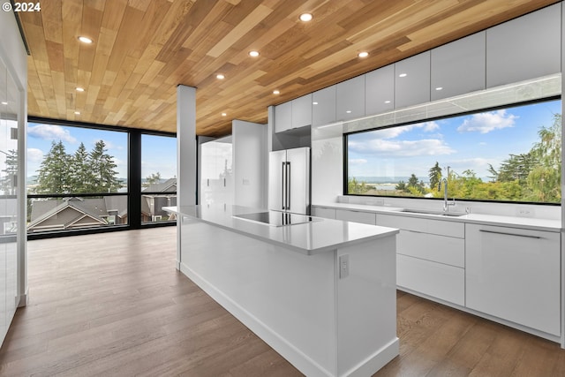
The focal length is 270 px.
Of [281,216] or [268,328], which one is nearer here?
[268,328]

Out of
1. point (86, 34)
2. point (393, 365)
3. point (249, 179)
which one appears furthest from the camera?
point (249, 179)

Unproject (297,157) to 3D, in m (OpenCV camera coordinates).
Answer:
(0.24, -0.48, 4.25)

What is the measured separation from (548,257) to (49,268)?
557cm

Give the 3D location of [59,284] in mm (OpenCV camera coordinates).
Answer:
(-2639, 1139, 3240)

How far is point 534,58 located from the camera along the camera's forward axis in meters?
2.14

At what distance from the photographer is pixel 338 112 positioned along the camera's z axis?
3639mm

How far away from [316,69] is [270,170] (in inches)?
77.6

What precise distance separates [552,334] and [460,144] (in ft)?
6.49

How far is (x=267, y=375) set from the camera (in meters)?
1.73

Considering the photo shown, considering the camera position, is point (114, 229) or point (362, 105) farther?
point (114, 229)

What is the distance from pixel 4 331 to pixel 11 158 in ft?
4.45

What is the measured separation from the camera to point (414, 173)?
366 centimetres

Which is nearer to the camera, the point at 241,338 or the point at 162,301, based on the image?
the point at 241,338

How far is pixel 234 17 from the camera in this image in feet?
7.19

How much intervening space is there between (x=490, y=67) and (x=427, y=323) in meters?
2.26

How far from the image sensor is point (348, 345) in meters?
1.60

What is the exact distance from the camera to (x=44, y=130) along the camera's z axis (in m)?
5.86

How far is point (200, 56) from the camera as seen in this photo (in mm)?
2848

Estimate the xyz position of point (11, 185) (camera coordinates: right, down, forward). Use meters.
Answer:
(-2.23, -0.02, 2.25)

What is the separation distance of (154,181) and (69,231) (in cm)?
212

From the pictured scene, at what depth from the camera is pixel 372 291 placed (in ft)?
5.79

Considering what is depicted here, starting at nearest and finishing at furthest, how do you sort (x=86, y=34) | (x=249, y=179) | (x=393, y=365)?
(x=393, y=365) < (x=86, y=34) < (x=249, y=179)
